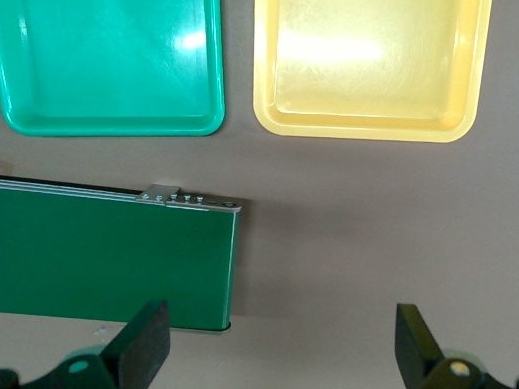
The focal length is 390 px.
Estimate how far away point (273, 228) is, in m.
0.51
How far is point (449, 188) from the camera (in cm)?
50.6
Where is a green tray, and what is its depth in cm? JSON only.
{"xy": [109, 31], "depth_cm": 44.8}
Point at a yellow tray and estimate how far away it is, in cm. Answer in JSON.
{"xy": [374, 31], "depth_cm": 46.0}
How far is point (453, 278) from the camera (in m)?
0.54
